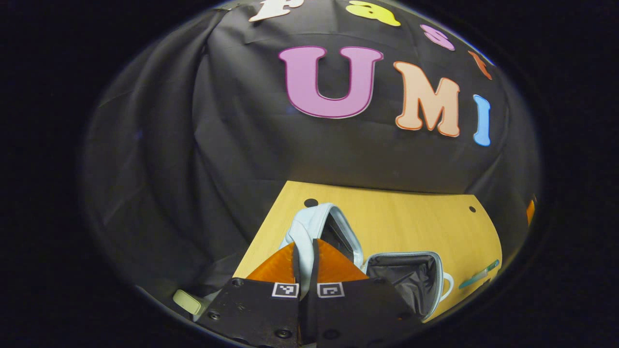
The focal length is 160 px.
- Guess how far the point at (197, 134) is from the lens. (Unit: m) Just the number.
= 0.488
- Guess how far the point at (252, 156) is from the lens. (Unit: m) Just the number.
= 0.608
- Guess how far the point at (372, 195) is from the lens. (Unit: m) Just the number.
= 0.594
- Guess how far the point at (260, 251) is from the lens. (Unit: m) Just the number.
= 0.376
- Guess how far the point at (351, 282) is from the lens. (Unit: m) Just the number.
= 0.065
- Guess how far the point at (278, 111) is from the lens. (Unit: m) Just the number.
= 0.474
